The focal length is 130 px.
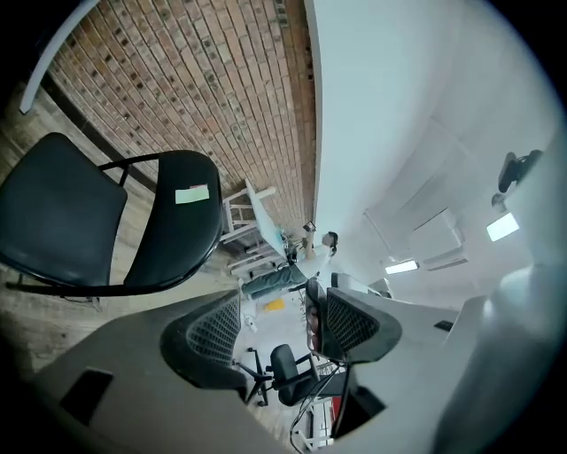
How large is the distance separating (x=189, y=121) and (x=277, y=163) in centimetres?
73.7

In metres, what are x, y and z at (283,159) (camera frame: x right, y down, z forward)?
(-0.001, -0.576, 1.080)

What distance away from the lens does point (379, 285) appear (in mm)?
173

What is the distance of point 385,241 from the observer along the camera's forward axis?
2.568 meters

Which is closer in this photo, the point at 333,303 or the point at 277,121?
the point at 333,303

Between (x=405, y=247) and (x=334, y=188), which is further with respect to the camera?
(x=405, y=247)

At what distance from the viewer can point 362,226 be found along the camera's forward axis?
10.614 feet

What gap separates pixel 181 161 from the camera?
305 millimetres

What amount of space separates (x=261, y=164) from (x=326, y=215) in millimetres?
1424

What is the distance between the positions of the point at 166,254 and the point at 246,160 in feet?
3.174

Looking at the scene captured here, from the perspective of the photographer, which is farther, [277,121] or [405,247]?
[405,247]

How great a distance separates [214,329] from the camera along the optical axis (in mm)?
58

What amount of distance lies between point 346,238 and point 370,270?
121.5 cm

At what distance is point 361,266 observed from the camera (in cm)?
361.2

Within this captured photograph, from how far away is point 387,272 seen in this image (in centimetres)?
269.5

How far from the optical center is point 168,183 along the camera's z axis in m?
0.259

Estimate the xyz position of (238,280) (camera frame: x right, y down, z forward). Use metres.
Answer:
(-0.596, 0.734, 1.676)

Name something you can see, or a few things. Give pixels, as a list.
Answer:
- far-off office chair [286, 365]
